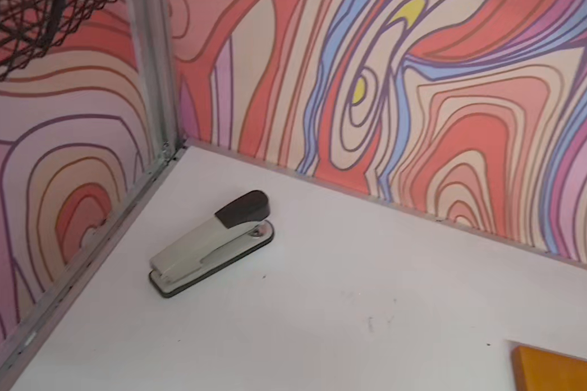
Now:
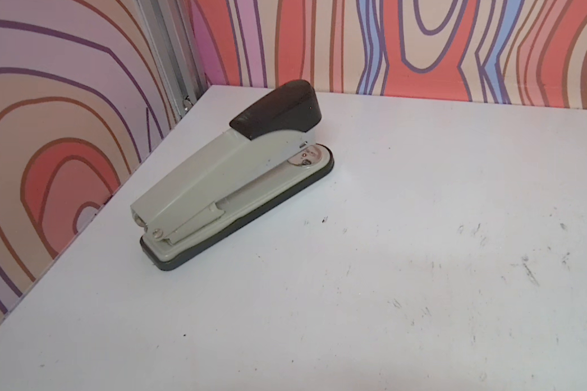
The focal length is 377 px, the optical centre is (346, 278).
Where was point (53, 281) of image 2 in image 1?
[89, 295]
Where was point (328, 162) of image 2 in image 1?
[271, 234]
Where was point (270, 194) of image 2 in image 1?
[232, 254]
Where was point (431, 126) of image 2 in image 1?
[339, 216]
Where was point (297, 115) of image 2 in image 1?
[257, 214]
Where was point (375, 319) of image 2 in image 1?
[286, 343]
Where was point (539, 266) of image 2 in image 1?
[376, 323]
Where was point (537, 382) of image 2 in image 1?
[359, 383]
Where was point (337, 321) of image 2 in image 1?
[266, 342]
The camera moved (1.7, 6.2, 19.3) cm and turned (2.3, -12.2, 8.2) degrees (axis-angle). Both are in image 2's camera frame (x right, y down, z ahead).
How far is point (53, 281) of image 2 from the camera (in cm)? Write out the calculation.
Same point in image 1: (89, 295)
Lens distortion: small
Corrected for the turn = (89, 295) rotated by (-2.3, 12.2, -8.2) degrees = (197, 335)
Disparity in x = 197 - 53 = 144 px
Pixels from centre = 197 - 346 = -149 px
Depth = (focal length * move right - pixels from centre * move ahead) / disparity = (377 * 1.7 - (-149) * 19.3) / 144 = (640.9 - (-2875.7)) / 144 = 3516.6 / 144 = 24.4 cm
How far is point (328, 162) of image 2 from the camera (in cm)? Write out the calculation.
Same point in image 1: (271, 234)
Lens distortion: small, but non-square pixels can throw off triangulation
Estimated depth: about 30.1 cm
